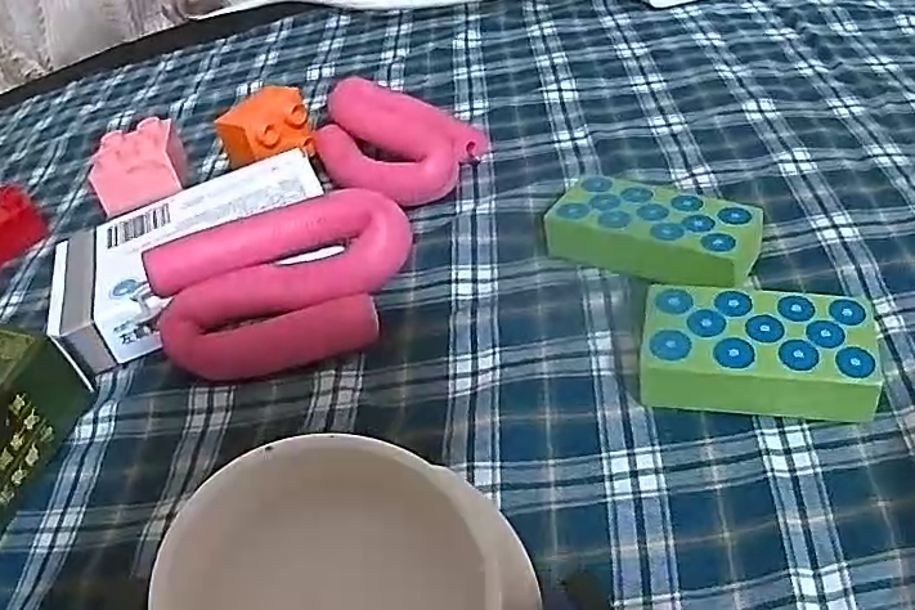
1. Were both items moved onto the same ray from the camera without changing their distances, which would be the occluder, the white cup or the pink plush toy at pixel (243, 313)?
the white cup
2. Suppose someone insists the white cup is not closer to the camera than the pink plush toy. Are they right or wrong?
wrong
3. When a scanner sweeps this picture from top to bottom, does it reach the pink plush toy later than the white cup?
no
